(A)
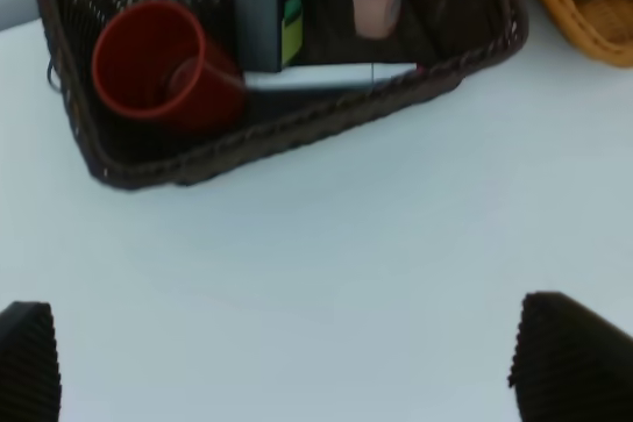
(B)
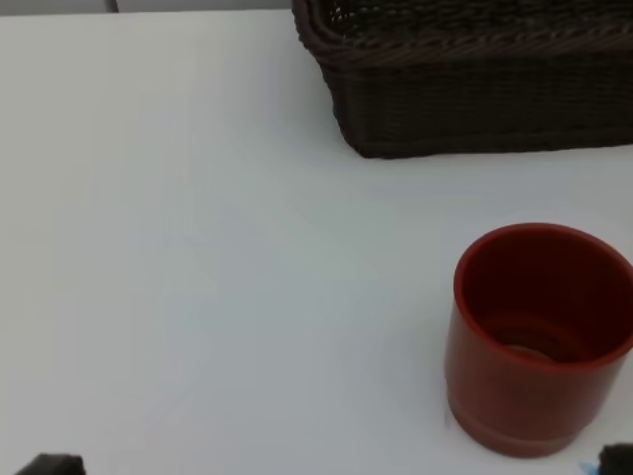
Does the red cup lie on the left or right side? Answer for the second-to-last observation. left
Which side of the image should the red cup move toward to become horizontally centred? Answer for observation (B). left
